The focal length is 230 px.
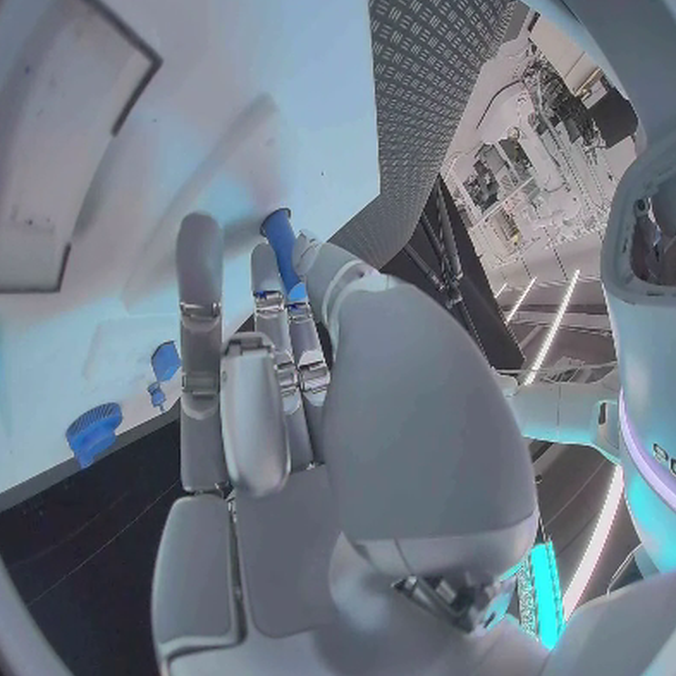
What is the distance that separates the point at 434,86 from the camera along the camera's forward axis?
4.23 inches

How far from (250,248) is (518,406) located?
480mm

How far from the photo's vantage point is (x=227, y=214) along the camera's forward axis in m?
0.102

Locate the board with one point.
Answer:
[88, 205]

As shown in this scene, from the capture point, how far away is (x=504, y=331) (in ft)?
4.012

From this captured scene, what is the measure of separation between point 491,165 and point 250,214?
11.794ft

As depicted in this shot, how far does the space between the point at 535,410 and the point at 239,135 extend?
50.0 centimetres

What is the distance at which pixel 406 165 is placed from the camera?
0.193 metres

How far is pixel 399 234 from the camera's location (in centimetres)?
42.5

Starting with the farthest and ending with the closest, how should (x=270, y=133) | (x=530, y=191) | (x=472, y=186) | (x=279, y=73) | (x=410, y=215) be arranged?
(x=472, y=186) → (x=530, y=191) → (x=410, y=215) → (x=270, y=133) → (x=279, y=73)

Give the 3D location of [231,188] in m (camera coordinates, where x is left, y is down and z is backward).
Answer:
(0.049, -0.053, -0.090)

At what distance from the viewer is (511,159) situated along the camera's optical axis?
204.1 centimetres

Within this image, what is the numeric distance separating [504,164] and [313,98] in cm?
353.1

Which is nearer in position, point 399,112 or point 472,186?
point 399,112

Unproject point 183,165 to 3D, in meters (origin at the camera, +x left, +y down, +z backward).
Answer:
(0.057, -0.049, -0.064)

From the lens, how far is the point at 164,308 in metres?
0.120

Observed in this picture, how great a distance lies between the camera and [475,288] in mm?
1211

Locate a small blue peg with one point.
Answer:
(276,238)

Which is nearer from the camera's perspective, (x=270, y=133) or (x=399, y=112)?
(x=270, y=133)
